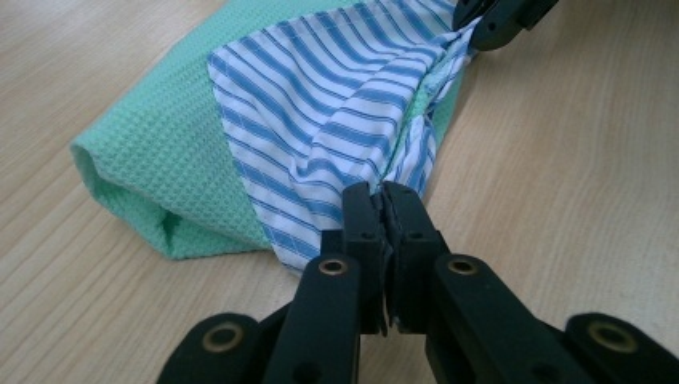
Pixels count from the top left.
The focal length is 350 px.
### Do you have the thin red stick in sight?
No

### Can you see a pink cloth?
No

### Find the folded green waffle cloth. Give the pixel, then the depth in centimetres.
(151,151), 10.9 cm

